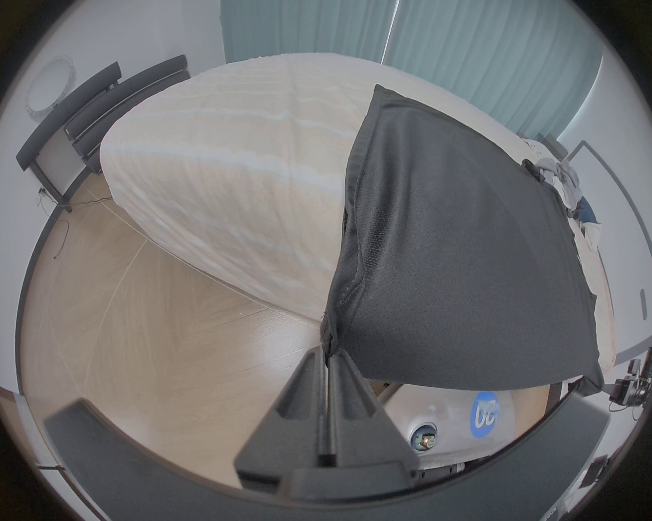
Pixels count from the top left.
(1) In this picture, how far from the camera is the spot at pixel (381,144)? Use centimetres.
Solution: 14.7 cm.
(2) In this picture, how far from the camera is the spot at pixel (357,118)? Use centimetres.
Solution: 17.3 cm.
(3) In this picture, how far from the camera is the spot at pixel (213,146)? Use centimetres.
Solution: 13.6 cm.
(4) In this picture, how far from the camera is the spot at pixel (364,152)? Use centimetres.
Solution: 14.0 cm.
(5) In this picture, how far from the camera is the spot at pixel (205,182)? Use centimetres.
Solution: 14.3 cm.
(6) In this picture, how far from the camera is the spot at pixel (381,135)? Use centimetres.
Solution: 15.3 cm.
